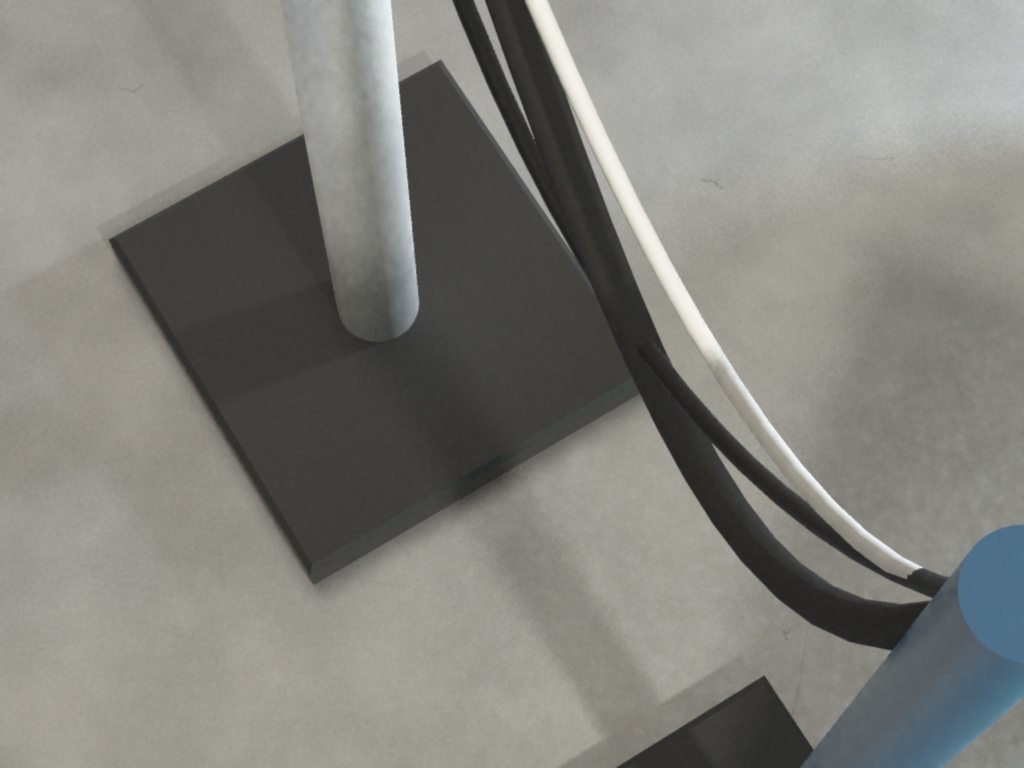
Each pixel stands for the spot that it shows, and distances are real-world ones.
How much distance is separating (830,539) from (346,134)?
0.674 ft

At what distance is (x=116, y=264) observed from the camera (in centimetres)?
65.4

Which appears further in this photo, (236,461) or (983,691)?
(236,461)

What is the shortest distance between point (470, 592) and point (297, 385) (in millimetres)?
78

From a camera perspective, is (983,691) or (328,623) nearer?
(983,691)

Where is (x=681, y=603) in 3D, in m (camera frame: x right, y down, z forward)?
(0.049, 0.063, 0.620)

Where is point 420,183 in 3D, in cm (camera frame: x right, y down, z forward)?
(-2.8, -6.0, 64.8)

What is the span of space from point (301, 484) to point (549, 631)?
0.083 metres

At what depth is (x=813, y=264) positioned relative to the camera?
2.151ft

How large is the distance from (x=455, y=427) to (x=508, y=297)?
43mm

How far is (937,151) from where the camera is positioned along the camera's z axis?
669 millimetres

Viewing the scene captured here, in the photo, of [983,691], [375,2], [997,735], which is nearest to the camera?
[983,691]

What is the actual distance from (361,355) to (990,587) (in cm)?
37.1

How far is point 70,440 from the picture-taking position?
0.635 metres

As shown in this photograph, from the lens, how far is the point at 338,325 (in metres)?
0.632

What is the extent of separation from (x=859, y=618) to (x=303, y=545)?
0.292 m

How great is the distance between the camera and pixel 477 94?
67.4 centimetres

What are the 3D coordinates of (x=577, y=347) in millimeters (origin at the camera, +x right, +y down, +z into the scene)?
(19, -11, 630)

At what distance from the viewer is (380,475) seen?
0.616 metres

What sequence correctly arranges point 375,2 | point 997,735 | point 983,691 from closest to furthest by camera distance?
1. point 983,691
2. point 375,2
3. point 997,735

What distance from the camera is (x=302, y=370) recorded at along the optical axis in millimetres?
627

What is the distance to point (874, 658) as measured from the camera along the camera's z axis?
0.614 metres
